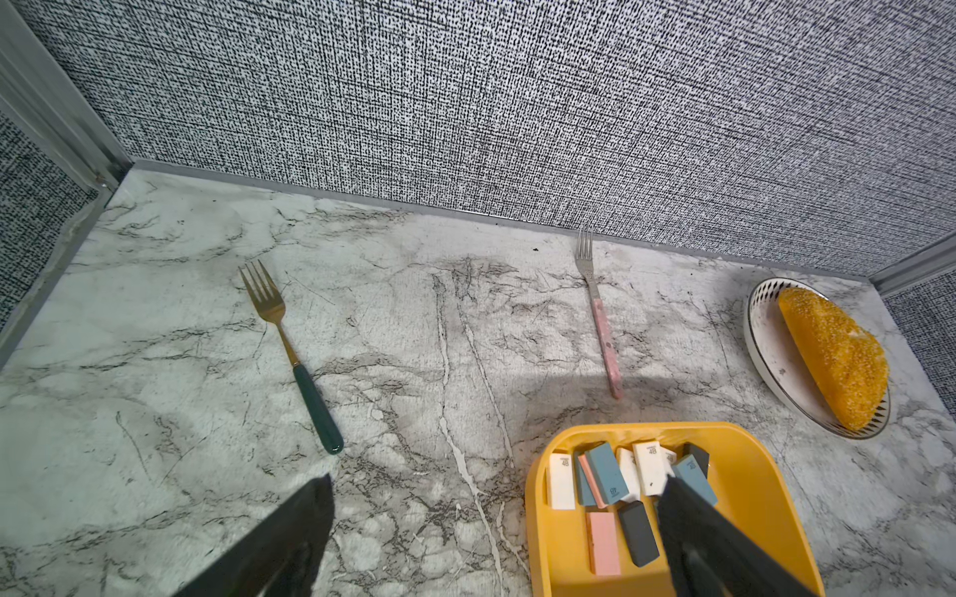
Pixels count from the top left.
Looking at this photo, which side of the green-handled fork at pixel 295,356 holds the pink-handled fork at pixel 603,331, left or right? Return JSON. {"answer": "right"}
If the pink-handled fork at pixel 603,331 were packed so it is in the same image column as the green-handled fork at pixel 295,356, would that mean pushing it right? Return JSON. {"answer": "no"}
